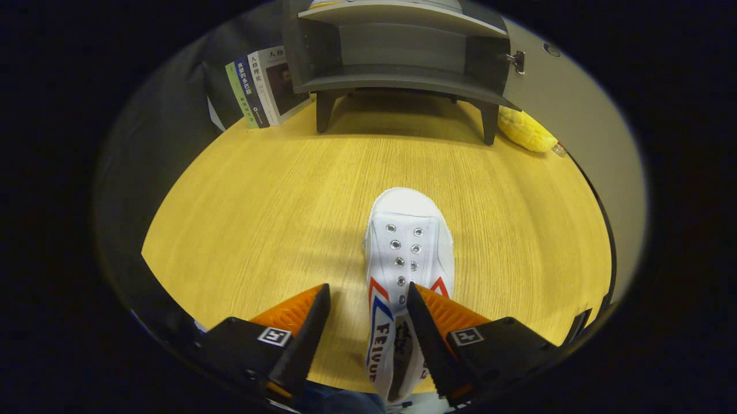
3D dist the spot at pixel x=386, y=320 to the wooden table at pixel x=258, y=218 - 8.3 inches.
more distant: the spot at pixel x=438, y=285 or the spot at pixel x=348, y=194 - The spot at pixel x=348, y=194.
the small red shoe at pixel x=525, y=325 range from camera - No small red shoe in view.
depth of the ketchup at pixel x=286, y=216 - No ketchup visible.
